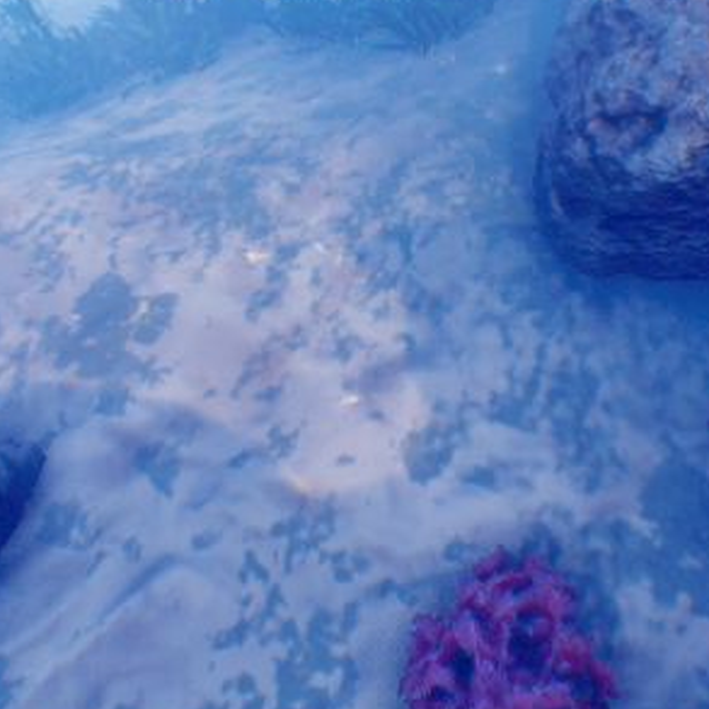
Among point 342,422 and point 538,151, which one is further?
point 538,151

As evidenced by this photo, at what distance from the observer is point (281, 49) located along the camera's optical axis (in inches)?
471

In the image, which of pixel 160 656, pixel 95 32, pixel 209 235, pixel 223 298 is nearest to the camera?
pixel 160 656

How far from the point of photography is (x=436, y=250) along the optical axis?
745cm

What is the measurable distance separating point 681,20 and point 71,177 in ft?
22.1

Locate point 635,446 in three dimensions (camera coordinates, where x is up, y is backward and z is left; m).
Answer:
(-0.71, -6.21, -2.27)

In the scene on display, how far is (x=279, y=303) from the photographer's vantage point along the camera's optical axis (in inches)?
292

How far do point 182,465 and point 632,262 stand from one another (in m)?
4.30

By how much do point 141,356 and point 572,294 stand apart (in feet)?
13.3

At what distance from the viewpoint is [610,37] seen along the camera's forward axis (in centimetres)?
655

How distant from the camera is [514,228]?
24.4 ft

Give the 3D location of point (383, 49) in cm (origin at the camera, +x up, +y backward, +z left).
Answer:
(410, -993, -40)

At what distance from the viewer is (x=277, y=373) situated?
6989mm

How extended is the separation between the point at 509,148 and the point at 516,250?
1.43m

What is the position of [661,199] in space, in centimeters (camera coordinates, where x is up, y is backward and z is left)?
(129, -611, -253)

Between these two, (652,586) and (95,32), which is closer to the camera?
(652,586)

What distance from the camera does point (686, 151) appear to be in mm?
5767

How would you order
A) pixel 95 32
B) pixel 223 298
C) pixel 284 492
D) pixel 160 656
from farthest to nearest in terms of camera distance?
pixel 95 32
pixel 223 298
pixel 284 492
pixel 160 656

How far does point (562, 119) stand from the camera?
22.2 ft

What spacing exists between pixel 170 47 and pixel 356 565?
33.6ft

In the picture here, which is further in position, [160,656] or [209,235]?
[209,235]

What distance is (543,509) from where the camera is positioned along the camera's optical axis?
6.13 metres

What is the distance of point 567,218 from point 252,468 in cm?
357
